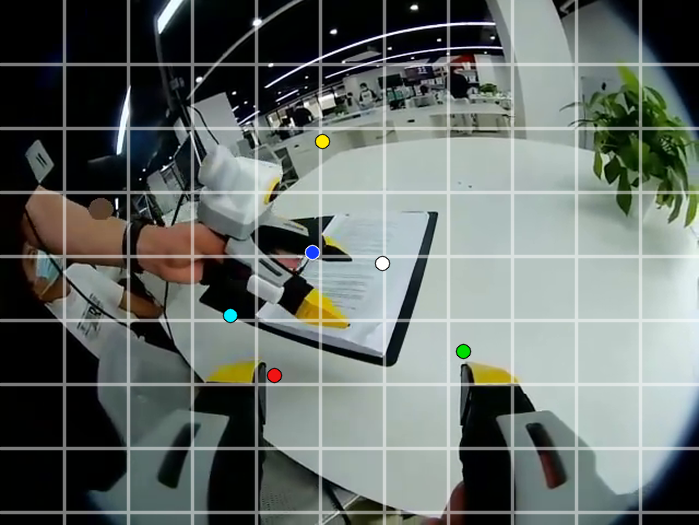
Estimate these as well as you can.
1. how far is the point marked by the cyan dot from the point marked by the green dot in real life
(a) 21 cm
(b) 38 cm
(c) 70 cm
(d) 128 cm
(b)
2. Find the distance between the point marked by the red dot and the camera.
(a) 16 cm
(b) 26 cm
(b)
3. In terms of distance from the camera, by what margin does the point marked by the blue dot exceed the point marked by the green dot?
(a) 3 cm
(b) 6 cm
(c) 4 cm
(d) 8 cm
(b)
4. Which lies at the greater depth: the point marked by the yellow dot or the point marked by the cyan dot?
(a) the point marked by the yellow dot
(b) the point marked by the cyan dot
(a)
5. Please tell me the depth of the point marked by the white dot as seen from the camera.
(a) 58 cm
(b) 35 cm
(b)
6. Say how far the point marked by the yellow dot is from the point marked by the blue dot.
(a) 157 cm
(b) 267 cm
(b)
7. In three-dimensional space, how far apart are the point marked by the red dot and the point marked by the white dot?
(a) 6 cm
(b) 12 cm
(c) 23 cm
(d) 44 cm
(c)
